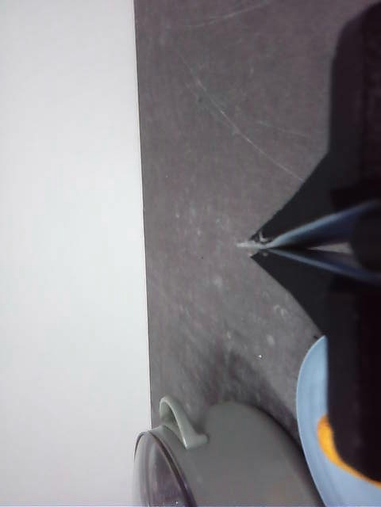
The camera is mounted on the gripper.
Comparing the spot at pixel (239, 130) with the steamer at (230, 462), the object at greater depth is the spot at pixel (239, 130).
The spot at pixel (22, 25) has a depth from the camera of 25 inches.
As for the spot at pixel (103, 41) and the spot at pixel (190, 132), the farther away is the spot at pixel (103, 41).
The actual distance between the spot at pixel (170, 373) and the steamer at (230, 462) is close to 15 inches.
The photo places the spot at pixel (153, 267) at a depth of 29 inches.
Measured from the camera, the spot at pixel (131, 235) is 31 inches away.
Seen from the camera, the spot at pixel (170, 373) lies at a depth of 28 inches.
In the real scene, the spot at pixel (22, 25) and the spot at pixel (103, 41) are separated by 6 inches, point to point.
